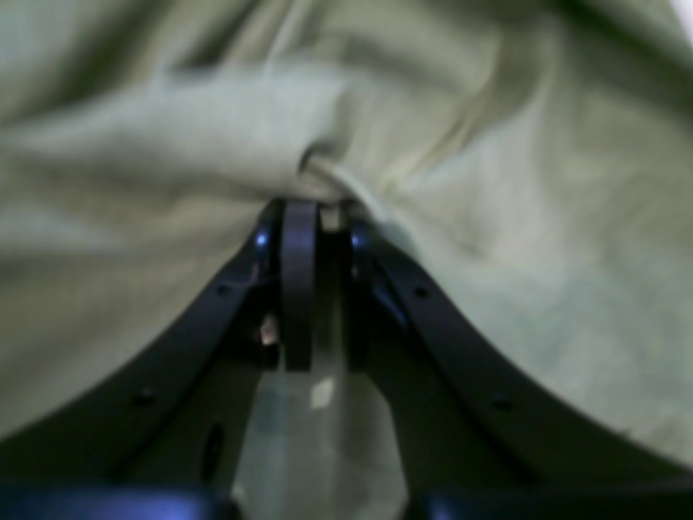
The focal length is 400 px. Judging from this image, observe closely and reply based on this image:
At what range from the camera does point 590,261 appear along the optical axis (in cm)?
12.8

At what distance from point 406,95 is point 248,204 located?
0.195 ft

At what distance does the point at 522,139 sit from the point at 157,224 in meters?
0.12

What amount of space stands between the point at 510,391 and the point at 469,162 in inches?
3.24

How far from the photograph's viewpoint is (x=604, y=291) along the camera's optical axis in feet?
0.42

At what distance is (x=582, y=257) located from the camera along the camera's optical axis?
5.03 inches

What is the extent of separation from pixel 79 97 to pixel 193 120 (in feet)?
0.13

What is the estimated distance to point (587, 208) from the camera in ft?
0.42

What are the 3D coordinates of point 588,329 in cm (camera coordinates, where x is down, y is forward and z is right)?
(2.2, 12.7, 7.5)

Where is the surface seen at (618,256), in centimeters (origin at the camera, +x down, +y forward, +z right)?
(-0.1, 12.9, 8.5)

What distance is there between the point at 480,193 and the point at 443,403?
7.8cm

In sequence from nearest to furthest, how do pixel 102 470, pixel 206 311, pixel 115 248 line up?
pixel 102 470 < pixel 206 311 < pixel 115 248

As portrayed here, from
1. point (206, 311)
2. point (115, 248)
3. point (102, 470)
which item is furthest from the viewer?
point (115, 248)

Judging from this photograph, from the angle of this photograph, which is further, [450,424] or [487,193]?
[487,193]

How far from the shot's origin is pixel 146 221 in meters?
0.12

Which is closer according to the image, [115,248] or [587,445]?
[587,445]

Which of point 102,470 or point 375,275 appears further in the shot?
point 375,275

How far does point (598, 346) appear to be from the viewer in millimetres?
127

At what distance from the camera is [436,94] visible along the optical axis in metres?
0.12

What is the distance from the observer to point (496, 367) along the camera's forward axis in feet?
0.21

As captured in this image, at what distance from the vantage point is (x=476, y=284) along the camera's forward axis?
0.12m

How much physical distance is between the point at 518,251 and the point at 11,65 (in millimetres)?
165

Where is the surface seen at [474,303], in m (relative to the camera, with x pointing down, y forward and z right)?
(0.013, 0.124, 0.039)
